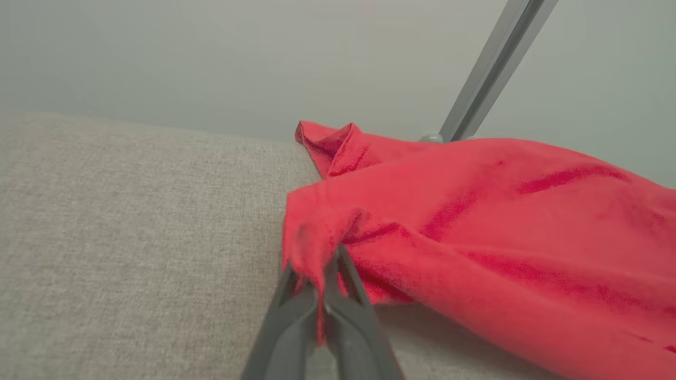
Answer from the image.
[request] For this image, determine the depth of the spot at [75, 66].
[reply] 391 mm
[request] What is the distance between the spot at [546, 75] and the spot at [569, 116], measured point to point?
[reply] 87 mm
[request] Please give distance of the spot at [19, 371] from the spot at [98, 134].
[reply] 138 mm
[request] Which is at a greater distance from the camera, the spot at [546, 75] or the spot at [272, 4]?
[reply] the spot at [546, 75]
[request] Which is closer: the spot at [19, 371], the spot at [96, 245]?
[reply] the spot at [19, 371]
